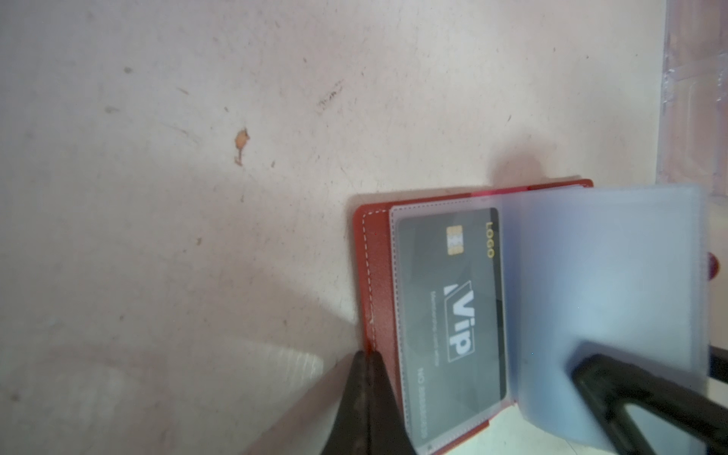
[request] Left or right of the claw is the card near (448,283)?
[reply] From what I can see, right.
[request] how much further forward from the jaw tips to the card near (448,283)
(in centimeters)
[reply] 2.3 centimeters from the fingertips.
